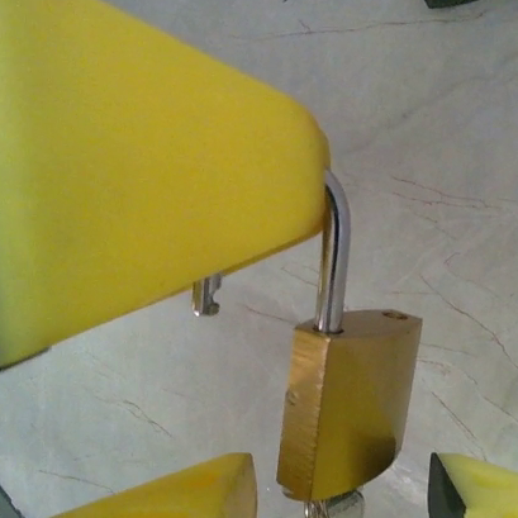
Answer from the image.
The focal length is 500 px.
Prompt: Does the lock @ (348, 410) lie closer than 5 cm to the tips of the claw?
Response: yes

